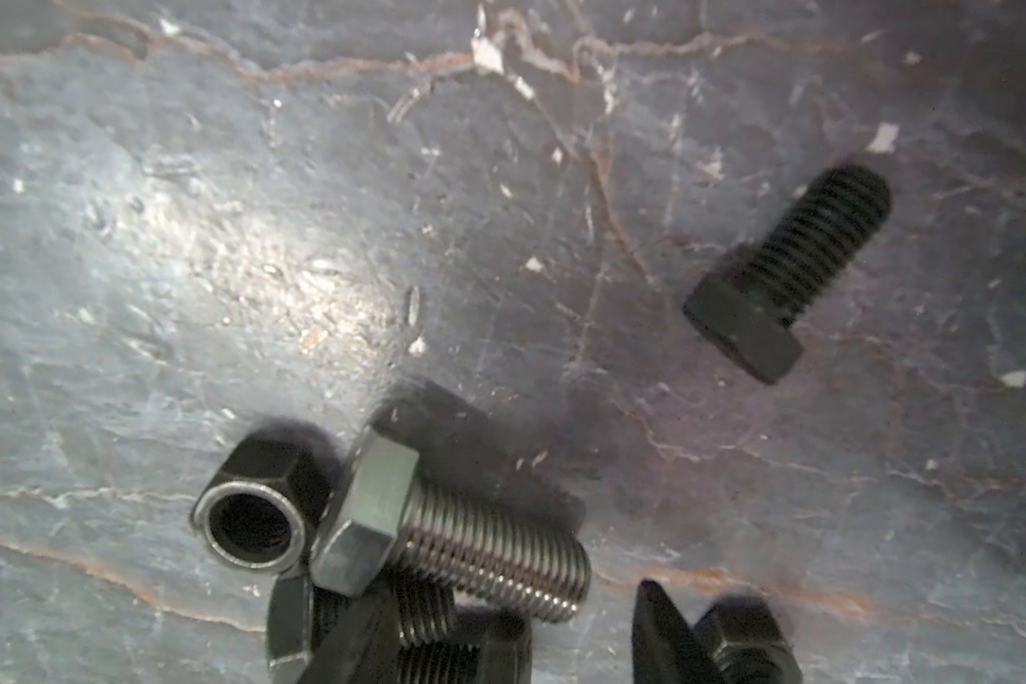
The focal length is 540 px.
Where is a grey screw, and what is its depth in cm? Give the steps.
Position in the image: (459, 541)
Opposite edges: (333, 501), (572, 617)
Apparent size = sqrt((572 - 333)^2 + (617 - 501)^2) = 266 px
Actual size: about 4.9 cm
Depth = focal length * actual size / apparent size = 540 * 4.9 / 266 = 9.9 cm
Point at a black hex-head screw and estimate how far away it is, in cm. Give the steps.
Position in the image: (802, 266)
Opposite edges: (723, 352), (870, 171)
Apparent size = sqrt((870 - 723)^2 + (352 - 171)^2) = 233 px
Actual size: about 3.3 cm
Depth = focal length * actual size / apparent size = 540 * 3.3 / 233 = 7.6 cm
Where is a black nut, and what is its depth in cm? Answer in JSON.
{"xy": [262, 504], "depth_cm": 10.1}
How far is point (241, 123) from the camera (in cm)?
8.6
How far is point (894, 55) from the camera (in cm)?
8.2
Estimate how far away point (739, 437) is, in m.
0.105
